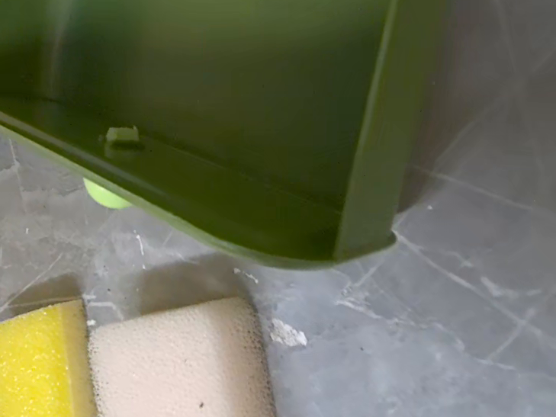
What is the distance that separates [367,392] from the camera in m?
0.177

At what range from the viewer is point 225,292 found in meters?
0.211

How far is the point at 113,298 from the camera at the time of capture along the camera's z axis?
246 mm

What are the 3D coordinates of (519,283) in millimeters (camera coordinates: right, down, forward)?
(65, 18, 150)

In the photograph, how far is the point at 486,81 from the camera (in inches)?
5.97

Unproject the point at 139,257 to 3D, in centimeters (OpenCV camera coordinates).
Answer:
(-6.5, 2.1, 23.5)

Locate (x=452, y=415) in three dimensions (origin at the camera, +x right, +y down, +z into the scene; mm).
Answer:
(50, 56, 162)

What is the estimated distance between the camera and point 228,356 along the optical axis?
0.612 feet

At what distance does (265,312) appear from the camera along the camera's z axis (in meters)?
0.200

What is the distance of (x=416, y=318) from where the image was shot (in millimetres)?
166

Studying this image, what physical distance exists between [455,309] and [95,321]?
0.569 feet

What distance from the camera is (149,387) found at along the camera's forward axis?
0.656 feet

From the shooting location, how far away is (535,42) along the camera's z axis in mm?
145
